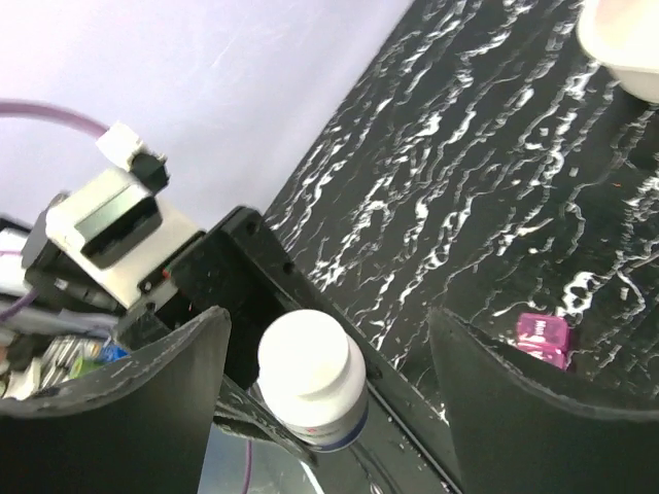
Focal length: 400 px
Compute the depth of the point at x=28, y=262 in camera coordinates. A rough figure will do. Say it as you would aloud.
Two hundred thirty-eight millimetres
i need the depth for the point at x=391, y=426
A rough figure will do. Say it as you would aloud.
Four hundred forty-five millimetres
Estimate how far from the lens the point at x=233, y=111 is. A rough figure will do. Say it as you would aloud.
Seven hundred four millimetres
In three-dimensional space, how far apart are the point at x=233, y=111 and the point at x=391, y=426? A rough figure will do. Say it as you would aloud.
Five hundred sixty-three millimetres
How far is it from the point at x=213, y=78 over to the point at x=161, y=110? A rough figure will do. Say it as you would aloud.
One hundred millimetres
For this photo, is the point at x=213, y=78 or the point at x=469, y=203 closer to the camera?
The point at x=469, y=203
